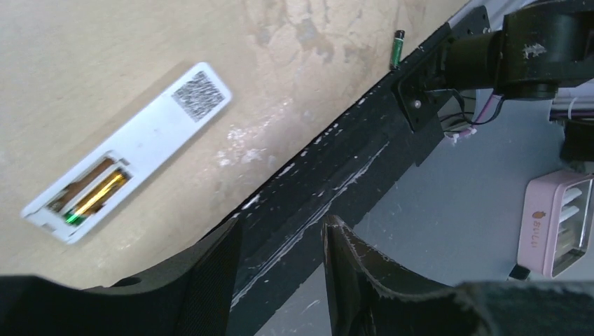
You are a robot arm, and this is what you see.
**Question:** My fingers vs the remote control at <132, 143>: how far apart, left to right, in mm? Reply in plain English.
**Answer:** For the remote control at <132, 143>: 104mm left.

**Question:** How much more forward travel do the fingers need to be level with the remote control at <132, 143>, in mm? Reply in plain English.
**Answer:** 66mm from the fingertips.

